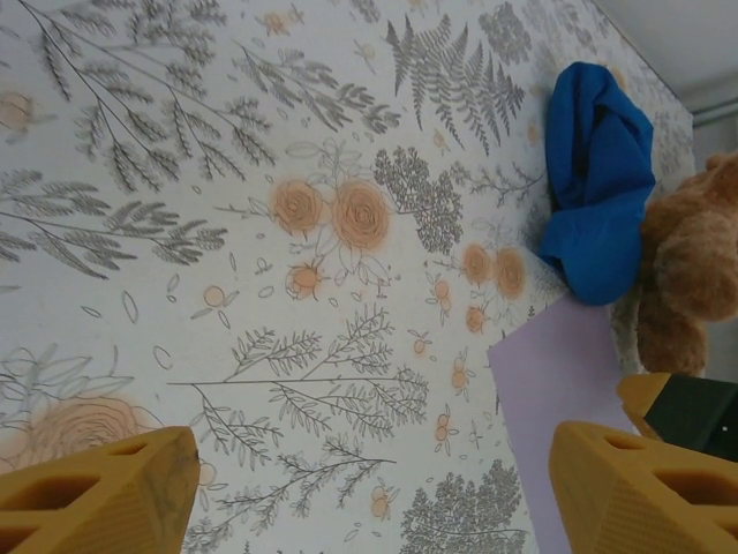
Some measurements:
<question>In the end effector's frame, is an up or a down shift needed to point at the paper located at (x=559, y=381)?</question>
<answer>down</answer>
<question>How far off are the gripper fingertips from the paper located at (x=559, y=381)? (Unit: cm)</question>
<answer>about 33.6cm</answer>
